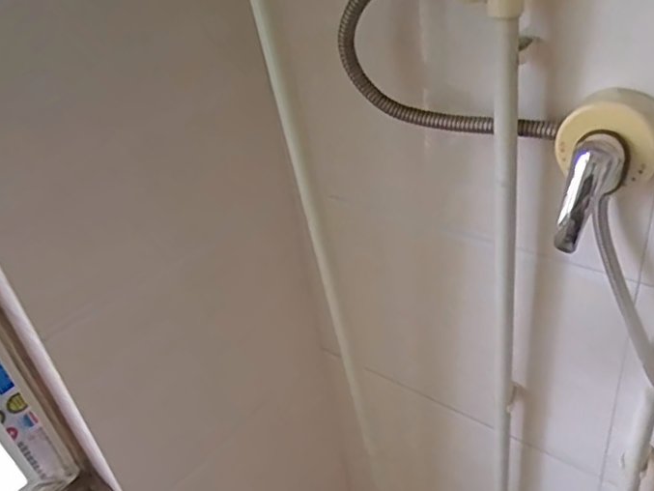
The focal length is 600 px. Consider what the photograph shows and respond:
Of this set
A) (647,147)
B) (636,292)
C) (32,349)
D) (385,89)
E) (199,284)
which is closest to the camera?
(647,147)

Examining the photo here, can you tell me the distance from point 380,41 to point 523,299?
1.004 ft

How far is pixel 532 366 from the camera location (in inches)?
27.05

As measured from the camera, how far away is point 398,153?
68.6cm

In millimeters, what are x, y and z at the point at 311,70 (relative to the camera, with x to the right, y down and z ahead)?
(-14, -163, 559)

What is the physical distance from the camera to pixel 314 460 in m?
1.008

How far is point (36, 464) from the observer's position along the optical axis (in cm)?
75.6

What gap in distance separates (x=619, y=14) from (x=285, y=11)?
269mm

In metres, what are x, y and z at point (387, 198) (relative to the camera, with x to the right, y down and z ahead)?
(0.073, -0.056, 0.710)

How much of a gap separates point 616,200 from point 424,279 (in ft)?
1.045

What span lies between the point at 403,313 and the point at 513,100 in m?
0.383

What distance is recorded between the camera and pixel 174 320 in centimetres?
76.1

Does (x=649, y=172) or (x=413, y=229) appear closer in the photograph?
(x=649, y=172)

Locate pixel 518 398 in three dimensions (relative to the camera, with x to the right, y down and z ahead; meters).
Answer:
(0.231, 0.184, 0.710)

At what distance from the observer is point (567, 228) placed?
478 millimetres

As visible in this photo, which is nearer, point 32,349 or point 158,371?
point 32,349

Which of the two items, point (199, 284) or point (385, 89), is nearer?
point (385, 89)

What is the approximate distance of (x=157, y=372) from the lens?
2.578ft

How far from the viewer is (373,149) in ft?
2.189

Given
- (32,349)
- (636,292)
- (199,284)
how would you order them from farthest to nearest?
(199,284) → (32,349) → (636,292)

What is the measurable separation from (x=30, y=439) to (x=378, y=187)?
0.514 meters

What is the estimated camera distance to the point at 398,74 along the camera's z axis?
619 millimetres

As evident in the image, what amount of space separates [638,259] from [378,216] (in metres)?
0.291
